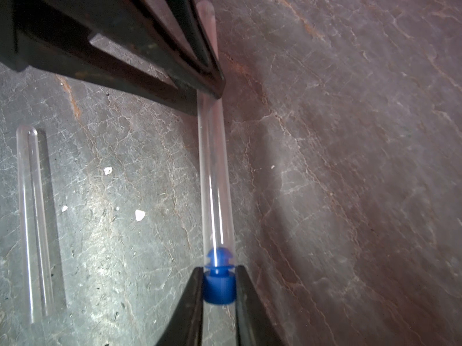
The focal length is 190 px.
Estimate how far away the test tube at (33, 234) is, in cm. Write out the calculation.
Physical size: about 15.3 cm
Opposite edges: (24, 125), (41, 317)
Size in the image = sqrt((41 - 24)^2 + (317 - 125)^2) = 193 px
Depth = focal length * physical size / size in the image = 190 * 15.3 / 193 = 15.1 cm
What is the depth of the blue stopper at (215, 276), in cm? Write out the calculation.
Physical size: about 1.4 cm
Opposite edges: (204, 276), (234, 276)
Size in the image = 234 - 204 = 30 px
Depth = focal length * physical size / size in the image = 190 * 1.4 / 30 = 8.9 cm
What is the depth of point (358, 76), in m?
0.208
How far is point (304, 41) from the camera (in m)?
0.222
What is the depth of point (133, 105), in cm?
19.4
